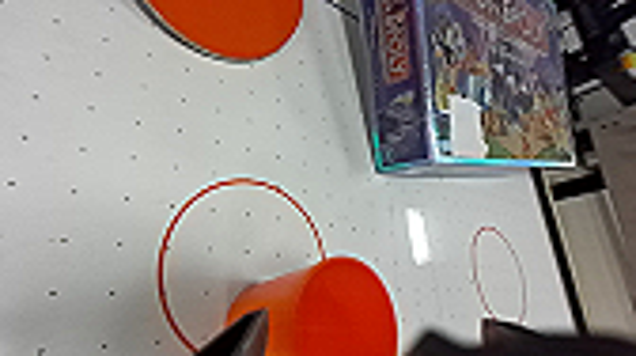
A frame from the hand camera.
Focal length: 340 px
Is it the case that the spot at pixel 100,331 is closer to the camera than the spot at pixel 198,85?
Yes
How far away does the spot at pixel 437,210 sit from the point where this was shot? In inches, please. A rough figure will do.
~14 inches
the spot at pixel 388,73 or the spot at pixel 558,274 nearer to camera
The spot at pixel 388,73
